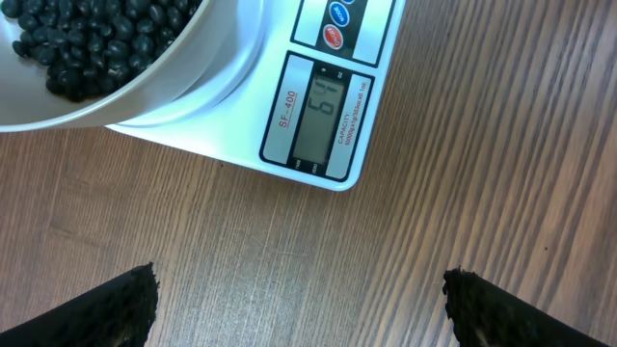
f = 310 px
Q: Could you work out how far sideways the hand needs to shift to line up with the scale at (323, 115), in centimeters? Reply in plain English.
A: 0.9 centimetres right, roughly.
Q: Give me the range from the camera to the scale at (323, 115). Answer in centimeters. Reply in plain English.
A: 18.9 centimetres from the camera.
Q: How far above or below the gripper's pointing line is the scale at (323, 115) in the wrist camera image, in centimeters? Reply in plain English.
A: Shift 2.1 centimetres up to line up.
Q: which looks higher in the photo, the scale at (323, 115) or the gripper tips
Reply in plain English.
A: The scale at (323, 115) is higher in the photo.
